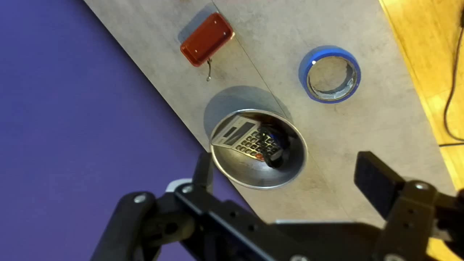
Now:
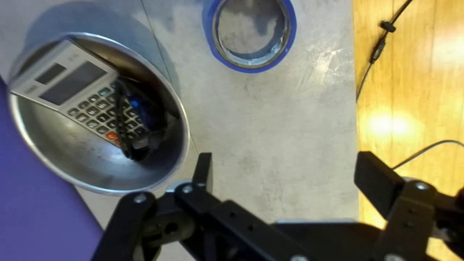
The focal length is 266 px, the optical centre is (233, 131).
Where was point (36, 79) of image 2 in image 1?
[223, 136]
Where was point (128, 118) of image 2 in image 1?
[267, 144]
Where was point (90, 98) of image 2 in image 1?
[247, 138]
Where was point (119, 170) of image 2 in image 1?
[266, 174]
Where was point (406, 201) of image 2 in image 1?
on the gripper
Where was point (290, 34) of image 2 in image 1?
[357, 75]
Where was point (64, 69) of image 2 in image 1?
[236, 128]
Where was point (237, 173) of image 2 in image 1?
[342, 165]
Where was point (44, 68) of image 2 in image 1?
[227, 130]
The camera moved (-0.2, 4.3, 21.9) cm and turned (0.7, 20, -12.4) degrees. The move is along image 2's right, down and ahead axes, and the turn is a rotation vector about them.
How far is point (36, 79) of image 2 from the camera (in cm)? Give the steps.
Same point in image 1: (223, 136)
Lens distortion: small
With the camera's turn undone = (223, 136) rotated by (-0.7, -20, 12.4) degrees = (124, 127)
Parallax in x = 124 - 36 = 88 px
Pixels from centre = 124 - 233 = -109 px
Depth = (focal length * move right - pixels from centre * move ahead) / parallax = (266 * (-0.2) - (-109) * 21.9) / 88 = (-53.2 - (-2387.1)) / 88 = 2333.9 / 88 = 26.5 cm
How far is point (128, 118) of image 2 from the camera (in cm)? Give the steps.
Same point in image 1: (267, 144)
Lens distortion: small
With the camera's turn undone = (267, 144) rotated by (-0.7, -20, 12.4) degrees = (170, 144)
Parallax in x = 170 - 128 = 42 px
Pixels from centre = 170 - 233 = -63 px
Depth = (focal length * move right - pixels from centre * move ahead) / parallax = (266 * (-0.2) - (-63) * 21.9) / 42 = (-53.2 - (-1379.7)) / 42 = 1326.5 / 42 = 31.6 cm
